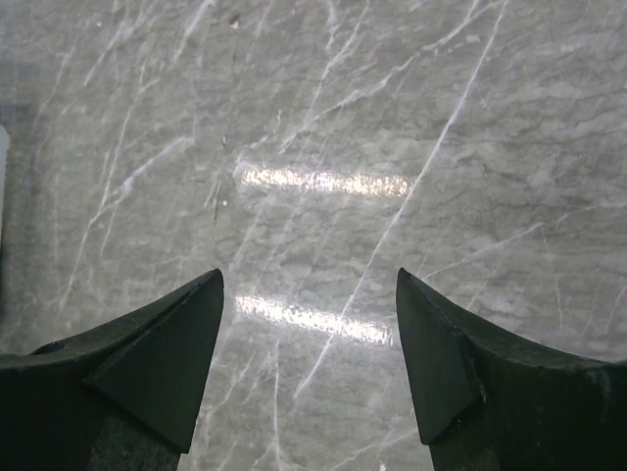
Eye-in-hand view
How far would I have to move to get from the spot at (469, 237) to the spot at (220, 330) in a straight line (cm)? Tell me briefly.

About 22.1 centimetres apart.

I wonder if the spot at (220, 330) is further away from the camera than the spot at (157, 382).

Yep.

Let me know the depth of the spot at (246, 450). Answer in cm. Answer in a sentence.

The camera is 32.9 centimetres from the spot at (246, 450).

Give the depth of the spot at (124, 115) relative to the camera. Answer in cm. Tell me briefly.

About 38.9 centimetres from the camera.

